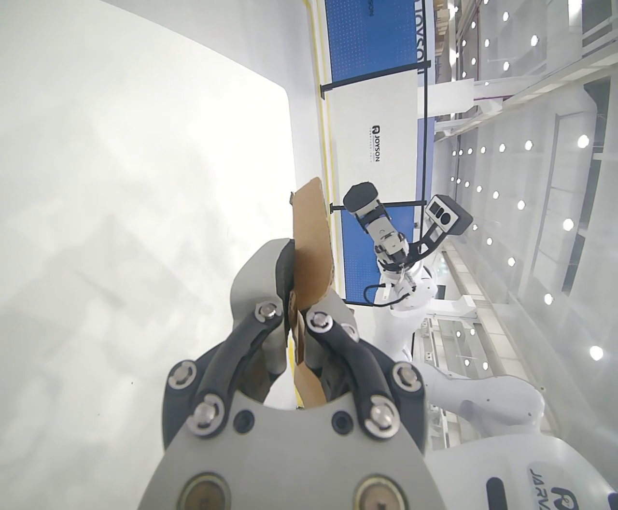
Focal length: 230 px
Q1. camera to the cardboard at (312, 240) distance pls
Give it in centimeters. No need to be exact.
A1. 12 cm

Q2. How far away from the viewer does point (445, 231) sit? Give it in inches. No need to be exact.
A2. 14 in

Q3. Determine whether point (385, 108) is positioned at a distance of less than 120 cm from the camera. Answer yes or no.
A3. no

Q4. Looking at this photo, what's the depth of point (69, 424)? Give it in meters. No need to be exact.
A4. 0.21 m

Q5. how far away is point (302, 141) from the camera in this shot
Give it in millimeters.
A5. 2266 mm

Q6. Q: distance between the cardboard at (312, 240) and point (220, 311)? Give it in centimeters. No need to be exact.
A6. 35 cm

